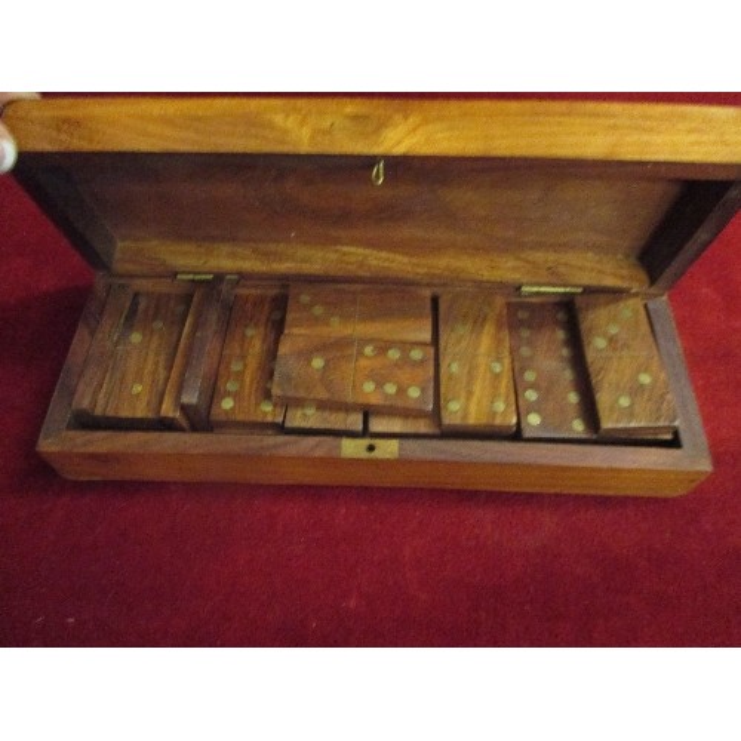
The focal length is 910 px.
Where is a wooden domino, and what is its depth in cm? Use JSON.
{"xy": [249, 365], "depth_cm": 30.4}
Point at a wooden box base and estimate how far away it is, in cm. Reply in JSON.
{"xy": [383, 451], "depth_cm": 28.6}
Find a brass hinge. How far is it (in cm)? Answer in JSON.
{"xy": [550, 291], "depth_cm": 30.9}
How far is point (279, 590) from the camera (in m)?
0.300
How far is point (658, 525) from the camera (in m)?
0.307
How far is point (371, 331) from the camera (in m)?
0.303
